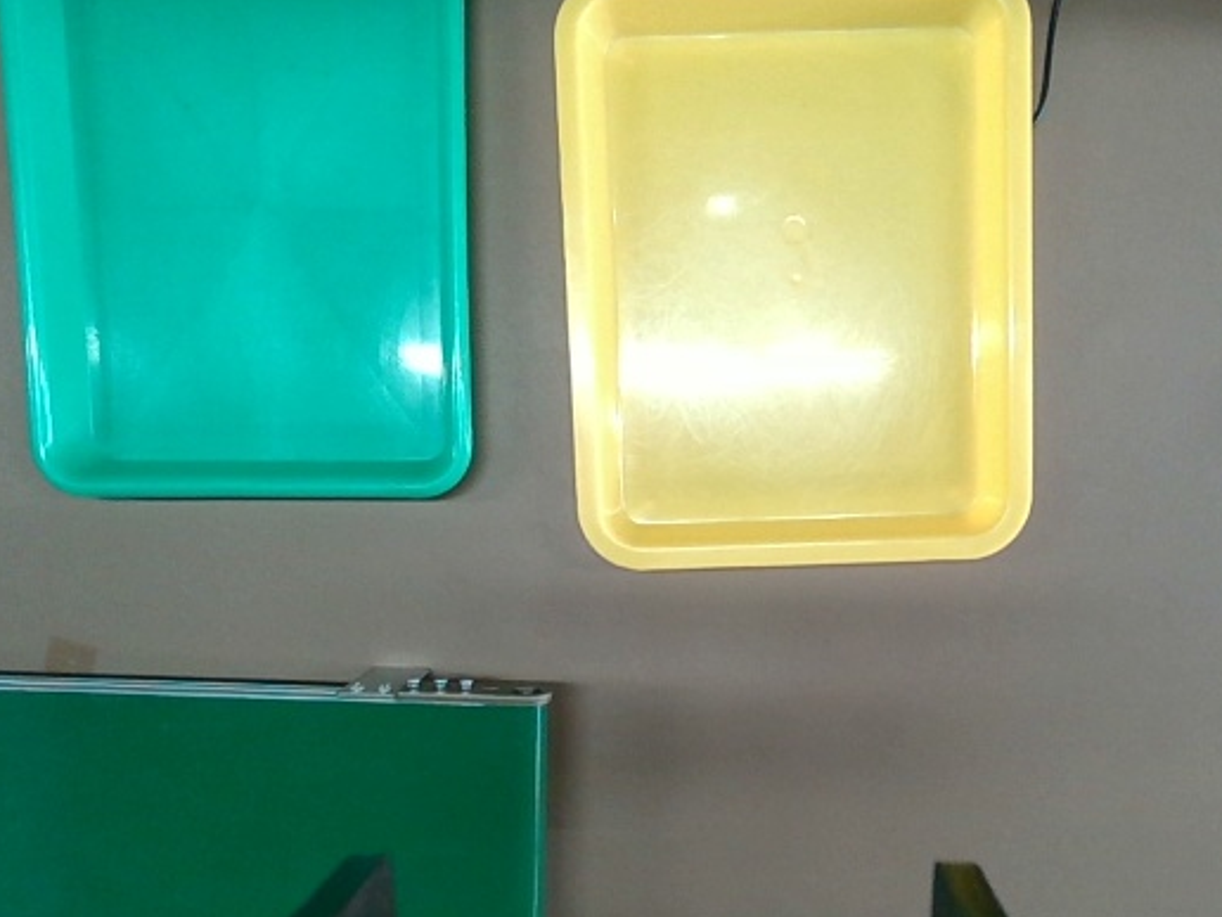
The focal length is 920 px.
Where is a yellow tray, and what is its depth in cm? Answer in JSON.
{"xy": [799, 157], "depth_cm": 53.6}
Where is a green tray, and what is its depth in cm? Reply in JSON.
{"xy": [240, 145], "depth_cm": 53.0}
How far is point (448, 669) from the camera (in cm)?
56.3
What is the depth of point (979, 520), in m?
0.546
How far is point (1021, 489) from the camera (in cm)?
53.3
